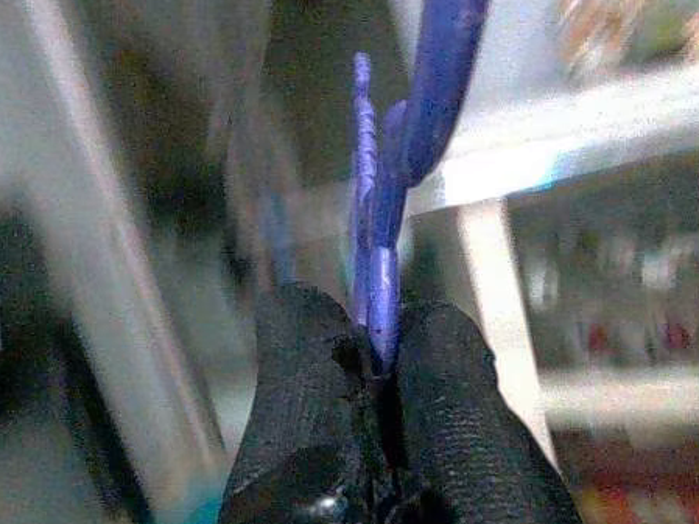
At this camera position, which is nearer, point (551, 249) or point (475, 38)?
point (475, 38)

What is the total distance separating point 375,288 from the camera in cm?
8.5

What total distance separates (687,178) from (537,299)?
248 mm

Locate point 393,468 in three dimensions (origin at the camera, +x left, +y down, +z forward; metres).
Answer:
(-0.004, 0.021, 0.064)

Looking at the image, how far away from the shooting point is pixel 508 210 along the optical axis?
830 millimetres

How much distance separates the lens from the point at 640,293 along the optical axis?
86.8cm

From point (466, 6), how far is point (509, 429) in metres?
0.043

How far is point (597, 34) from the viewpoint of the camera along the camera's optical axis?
0.954 metres

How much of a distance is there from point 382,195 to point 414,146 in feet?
0.044

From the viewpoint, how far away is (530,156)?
779 mm

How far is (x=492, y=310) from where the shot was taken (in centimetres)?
86.9

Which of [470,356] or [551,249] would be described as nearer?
[470,356]

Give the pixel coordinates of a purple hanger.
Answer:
(379, 198)

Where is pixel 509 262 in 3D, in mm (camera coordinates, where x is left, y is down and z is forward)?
(-214, -1, 850)

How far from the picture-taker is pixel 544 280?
89.4 cm

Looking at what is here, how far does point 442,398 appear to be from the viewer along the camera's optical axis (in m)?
0.068

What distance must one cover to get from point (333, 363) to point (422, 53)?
0.037 m
